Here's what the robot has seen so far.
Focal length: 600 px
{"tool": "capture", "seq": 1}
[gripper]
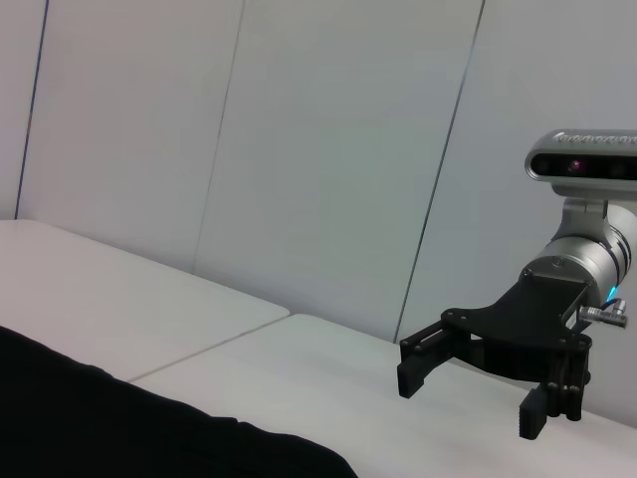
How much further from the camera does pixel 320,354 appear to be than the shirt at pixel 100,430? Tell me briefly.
Around 313 millimetres deeper.
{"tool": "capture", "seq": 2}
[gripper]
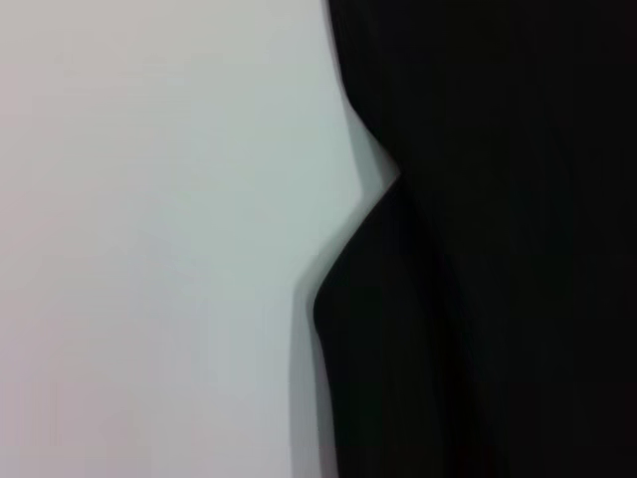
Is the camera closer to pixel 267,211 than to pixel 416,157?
Yes
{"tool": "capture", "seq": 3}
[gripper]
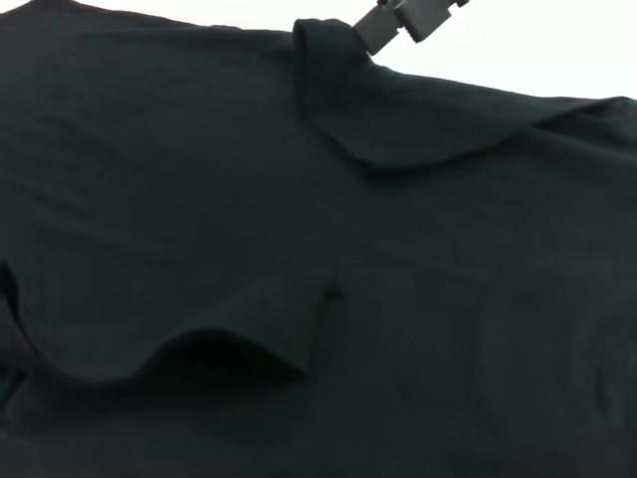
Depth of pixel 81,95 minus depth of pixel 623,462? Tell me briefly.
It's 275 millimetres deeper.
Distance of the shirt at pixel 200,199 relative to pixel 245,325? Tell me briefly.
approx 123 millimetres
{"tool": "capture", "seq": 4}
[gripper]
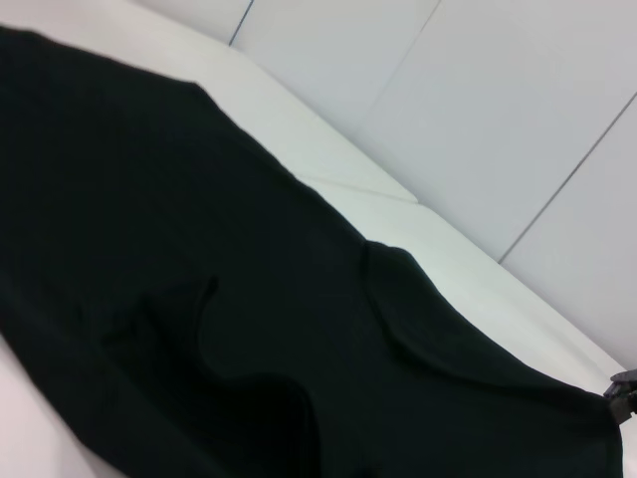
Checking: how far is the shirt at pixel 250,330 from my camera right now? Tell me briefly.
It's 403 millimetres away.
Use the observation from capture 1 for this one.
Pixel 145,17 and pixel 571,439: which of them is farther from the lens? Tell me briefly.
Pixel 145,17, it's more distant.
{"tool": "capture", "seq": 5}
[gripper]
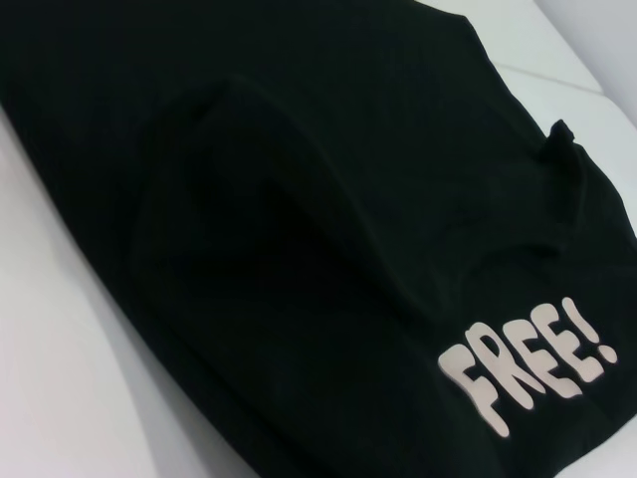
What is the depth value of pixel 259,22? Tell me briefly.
About 403 millimetres.
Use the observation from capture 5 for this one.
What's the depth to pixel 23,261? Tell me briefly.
Looks like 217 millimetres.
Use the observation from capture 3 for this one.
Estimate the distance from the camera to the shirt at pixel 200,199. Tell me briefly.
It's roughly 374 millimetres from the lens.
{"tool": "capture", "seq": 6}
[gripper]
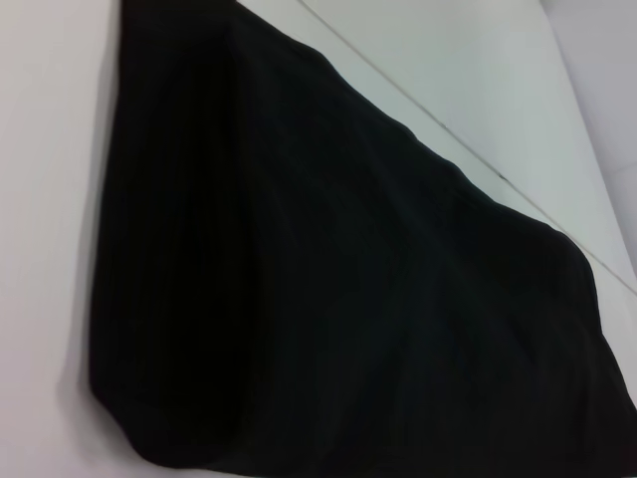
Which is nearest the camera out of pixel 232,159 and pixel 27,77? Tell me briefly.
Should be pixel 27,77.
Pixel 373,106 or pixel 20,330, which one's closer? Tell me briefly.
Pixel 20,330 is the nearer one.
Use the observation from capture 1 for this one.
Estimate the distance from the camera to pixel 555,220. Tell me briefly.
Close to 869 millimetres.
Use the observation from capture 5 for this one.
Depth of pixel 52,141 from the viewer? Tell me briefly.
I'd say 256 millimetres.
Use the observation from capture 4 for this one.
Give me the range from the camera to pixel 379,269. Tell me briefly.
I'd estimate 607 millimetres.
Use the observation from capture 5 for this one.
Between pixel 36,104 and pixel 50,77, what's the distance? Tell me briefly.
Estimated: 19 millimetres.
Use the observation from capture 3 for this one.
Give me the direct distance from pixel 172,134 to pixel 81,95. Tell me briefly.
It comes to 111 millimetres.
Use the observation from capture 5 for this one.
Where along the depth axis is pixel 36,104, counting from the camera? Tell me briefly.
That's 261 millimetres.
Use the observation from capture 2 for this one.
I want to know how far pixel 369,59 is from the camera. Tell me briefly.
It's about 319 millimetres away.
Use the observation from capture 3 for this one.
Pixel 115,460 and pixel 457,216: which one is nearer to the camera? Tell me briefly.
Pretty sure it's pixel 115,460.
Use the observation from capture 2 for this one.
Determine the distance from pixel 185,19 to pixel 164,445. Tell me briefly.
They're about 196 millimetres apart.
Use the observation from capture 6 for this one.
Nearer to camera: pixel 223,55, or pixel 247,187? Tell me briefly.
That's pixel 247,187.
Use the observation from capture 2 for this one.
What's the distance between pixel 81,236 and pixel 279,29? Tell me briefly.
Looks like 156 millimetres.
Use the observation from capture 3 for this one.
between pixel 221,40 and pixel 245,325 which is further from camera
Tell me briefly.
Pixel 221,40 is further away.
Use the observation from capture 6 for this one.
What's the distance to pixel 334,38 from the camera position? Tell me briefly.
Somewhere near 396 millimetres.
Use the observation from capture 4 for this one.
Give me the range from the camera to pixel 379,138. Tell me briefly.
Depth: 1154 millimetres.
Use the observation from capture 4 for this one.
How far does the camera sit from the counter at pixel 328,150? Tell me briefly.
1003 millimetres.
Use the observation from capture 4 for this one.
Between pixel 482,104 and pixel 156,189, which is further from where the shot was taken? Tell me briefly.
Pixel 482,104 is more distant.
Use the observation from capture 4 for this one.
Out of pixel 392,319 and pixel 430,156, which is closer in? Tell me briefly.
Going with pixel 392,319.
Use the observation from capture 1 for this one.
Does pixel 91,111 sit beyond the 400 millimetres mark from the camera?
Yes
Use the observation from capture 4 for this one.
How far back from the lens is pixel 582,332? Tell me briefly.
Approximately 944 millimetres.
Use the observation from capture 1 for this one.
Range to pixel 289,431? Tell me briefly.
It's about 588 millimetres away.
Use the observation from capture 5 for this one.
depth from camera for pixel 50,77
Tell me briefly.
Looks like 273 millimetres.
